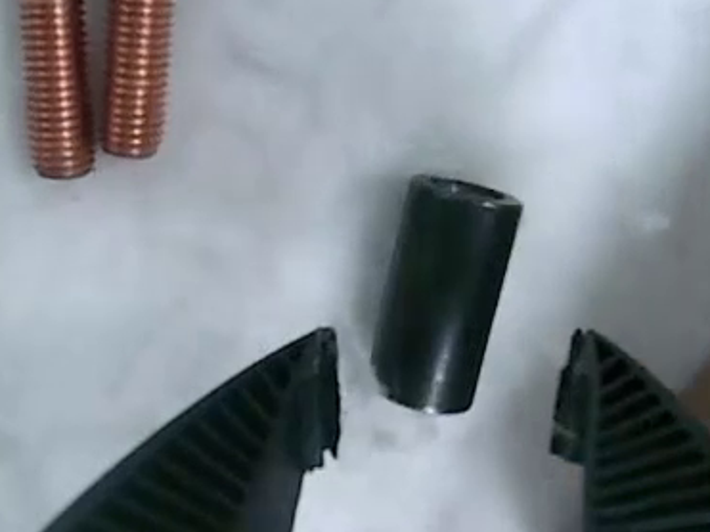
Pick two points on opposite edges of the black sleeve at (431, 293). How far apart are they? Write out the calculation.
True size ≈ 1.8 cm
Edges: (387, 282), (495, 309)
Apparent size = √((495 - 387)² + (309 - 282)²) = 111 px
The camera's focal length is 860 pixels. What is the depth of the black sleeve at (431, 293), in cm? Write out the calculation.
Distance = focal length · true size / apparent size = 860 · 1.8 / 111 = 13.9 cm
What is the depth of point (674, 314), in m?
0.154
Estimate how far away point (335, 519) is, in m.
0.160
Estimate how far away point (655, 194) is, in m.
0.149
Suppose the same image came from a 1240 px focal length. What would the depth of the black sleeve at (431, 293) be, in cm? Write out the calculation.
Distance = focal length · true size / apparent size = 1240 · 1.8 / 111 = 20.1 cm
